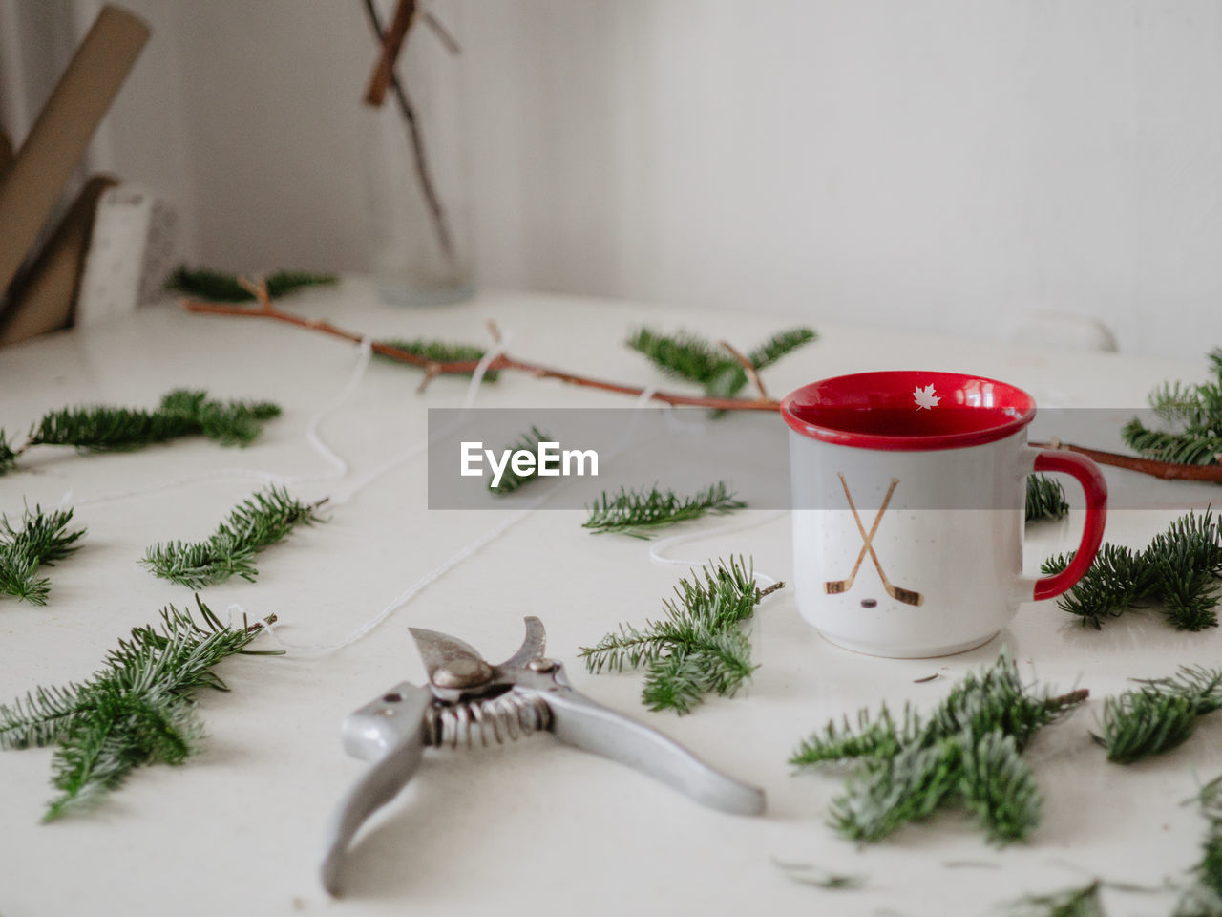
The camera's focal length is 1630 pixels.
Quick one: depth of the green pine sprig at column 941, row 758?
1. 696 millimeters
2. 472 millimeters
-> 2
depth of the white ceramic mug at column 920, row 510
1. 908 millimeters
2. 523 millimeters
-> 2
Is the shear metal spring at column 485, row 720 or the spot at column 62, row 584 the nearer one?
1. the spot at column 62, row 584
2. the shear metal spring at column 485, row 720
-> 2
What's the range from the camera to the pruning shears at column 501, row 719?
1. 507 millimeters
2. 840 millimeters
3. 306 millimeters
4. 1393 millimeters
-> 1
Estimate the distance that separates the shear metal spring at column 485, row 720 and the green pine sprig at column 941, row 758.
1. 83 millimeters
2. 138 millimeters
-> 2
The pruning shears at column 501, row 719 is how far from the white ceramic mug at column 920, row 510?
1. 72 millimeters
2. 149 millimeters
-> 2
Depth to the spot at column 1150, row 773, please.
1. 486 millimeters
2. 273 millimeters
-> 1
